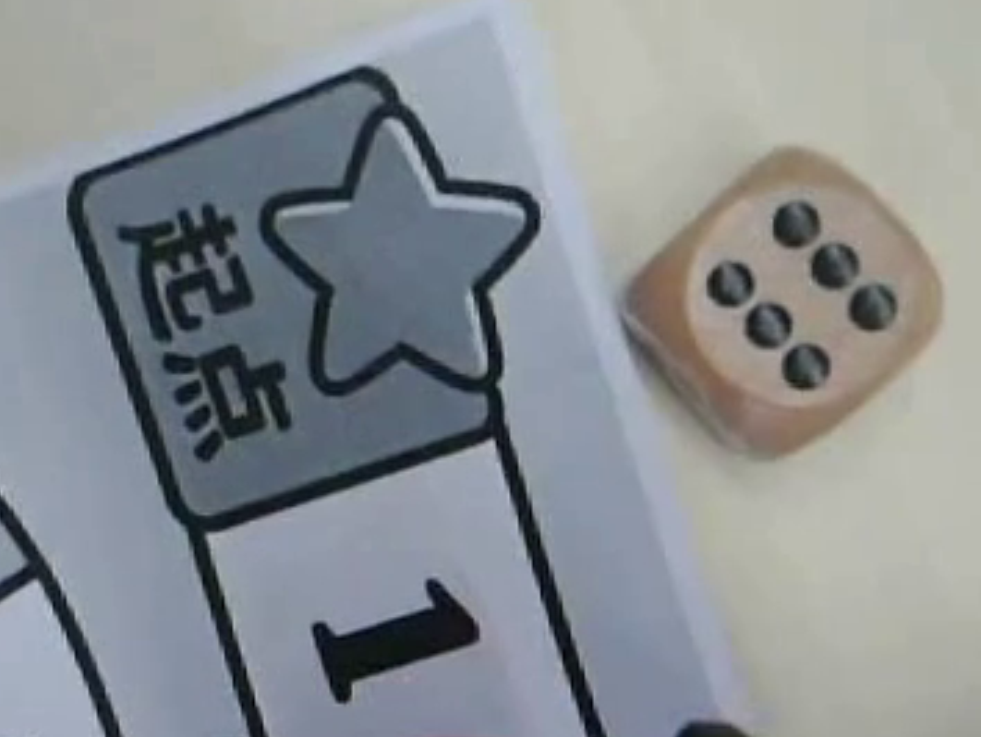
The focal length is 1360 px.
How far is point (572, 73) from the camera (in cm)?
18.8
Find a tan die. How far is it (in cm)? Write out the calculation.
Location: (782, 300)
Opposite edges: (704, 208), (868, 396)
Apparent size = √((868 - 704)² + (396 - 208)²) = 249 px
True size ≈ 2.9 cm
Distance from the camera = focal length × true size / apparent size = 1360 × 2.9 / 249 = 15.8 cm
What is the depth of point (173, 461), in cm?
19.6
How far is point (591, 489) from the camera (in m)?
0.191
